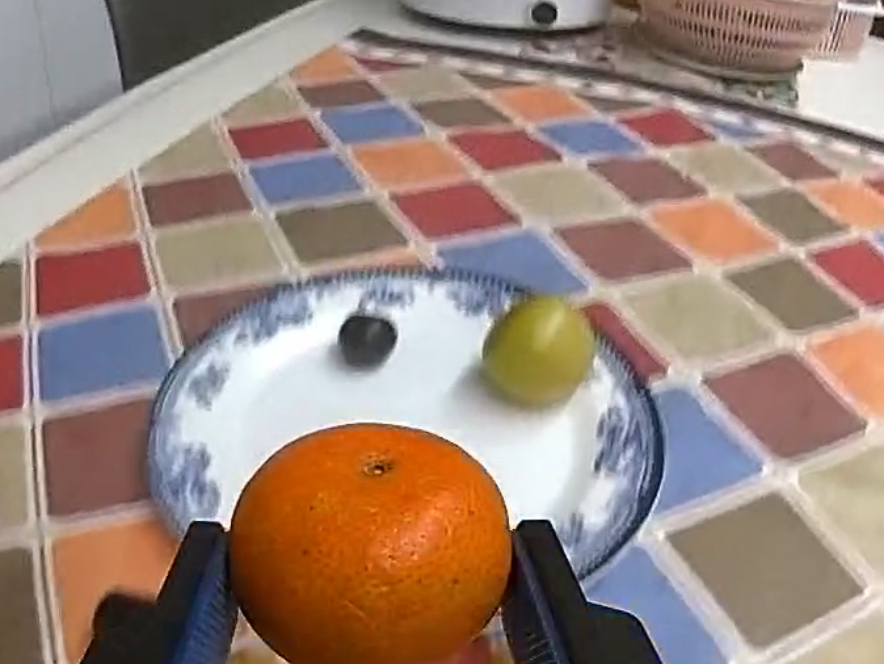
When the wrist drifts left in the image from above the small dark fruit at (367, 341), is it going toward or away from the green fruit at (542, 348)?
Away from.
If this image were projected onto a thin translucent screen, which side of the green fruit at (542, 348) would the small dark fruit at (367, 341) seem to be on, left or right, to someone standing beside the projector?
Left.
